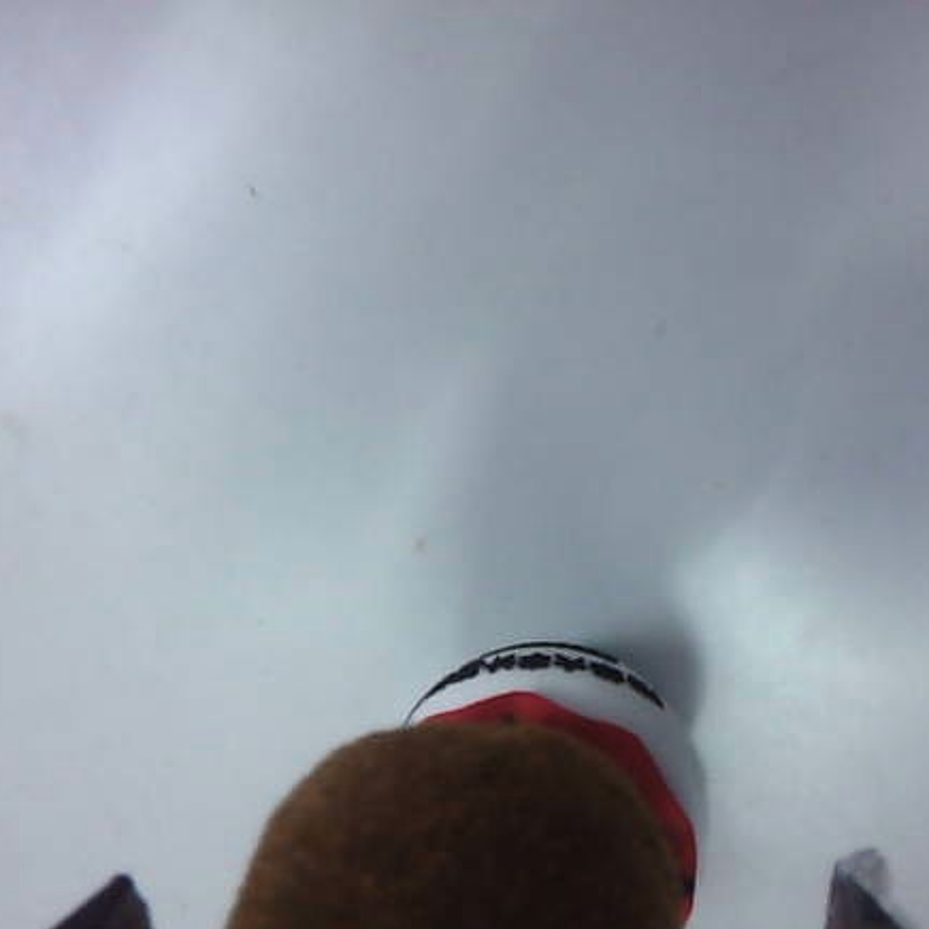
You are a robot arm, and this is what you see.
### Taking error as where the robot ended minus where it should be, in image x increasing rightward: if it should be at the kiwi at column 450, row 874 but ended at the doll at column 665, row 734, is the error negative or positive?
positive

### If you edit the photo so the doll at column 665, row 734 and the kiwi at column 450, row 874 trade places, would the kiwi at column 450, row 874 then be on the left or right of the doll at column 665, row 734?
right

